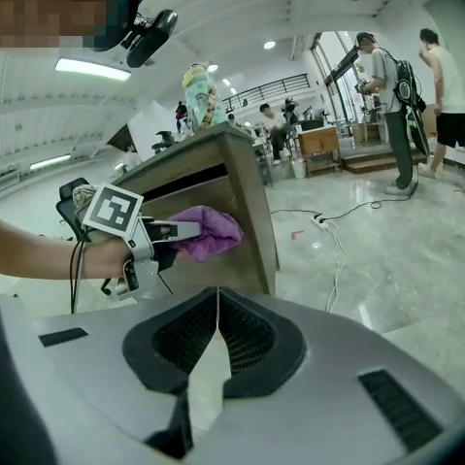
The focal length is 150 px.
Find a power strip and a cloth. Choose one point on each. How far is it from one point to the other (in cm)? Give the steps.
Power strip: pixel (325, 221), depth ≈ 104.7 cm
Cloth: pixel (209, 233), depth ≈ 28.9 cm
Difference in the image plane ≈ 90.4 cm
Depth difference = 104.7 − 28.9 = 75.8 cm
Total distance = √(difference in the image plane² + depth difference²) = √(90.4² + 75.8²) = 118.0 cm
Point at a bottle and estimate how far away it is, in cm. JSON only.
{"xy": [199, 99], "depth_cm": 29.6}
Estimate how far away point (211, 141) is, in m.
0.245
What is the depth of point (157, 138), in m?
3.158
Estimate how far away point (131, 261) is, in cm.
19.0
